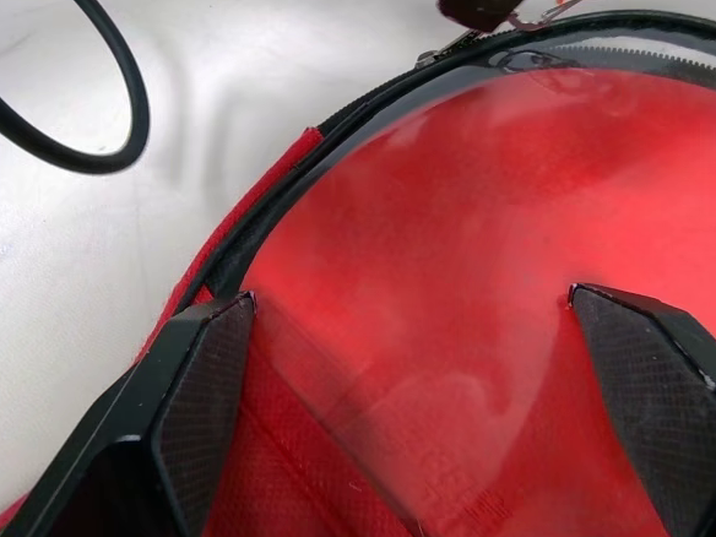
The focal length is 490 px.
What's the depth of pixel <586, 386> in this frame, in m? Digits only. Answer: 0.095
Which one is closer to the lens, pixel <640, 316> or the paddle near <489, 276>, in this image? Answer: pixel <640, 316>
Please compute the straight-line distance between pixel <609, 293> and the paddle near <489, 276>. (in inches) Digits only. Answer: 1.0
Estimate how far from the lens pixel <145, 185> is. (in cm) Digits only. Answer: 14.0
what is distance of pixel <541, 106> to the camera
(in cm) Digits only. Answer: 12.3
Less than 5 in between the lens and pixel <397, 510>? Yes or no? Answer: Yes.
